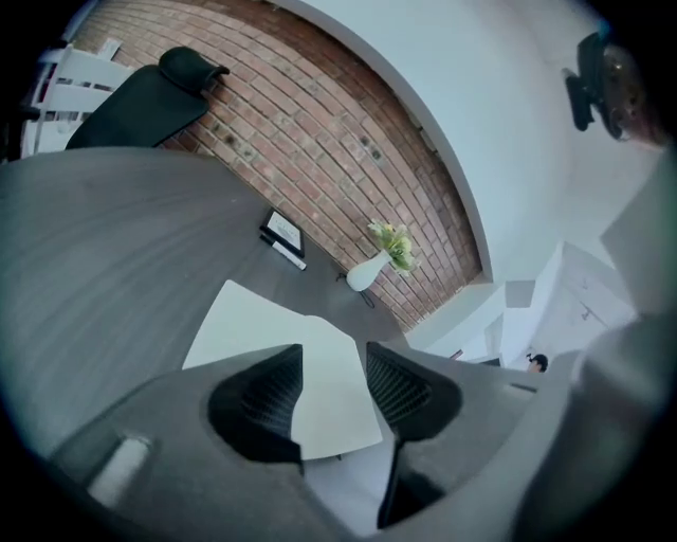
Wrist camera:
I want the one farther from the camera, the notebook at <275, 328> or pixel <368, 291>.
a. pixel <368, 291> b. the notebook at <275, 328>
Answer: a
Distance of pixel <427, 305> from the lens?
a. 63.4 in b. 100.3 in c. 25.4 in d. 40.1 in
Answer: d
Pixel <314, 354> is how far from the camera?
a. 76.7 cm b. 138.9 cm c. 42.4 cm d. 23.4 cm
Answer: d
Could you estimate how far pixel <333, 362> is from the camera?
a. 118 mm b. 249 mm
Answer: b
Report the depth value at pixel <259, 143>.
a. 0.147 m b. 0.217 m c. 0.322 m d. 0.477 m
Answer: d
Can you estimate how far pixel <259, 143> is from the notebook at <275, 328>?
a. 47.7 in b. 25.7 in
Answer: b
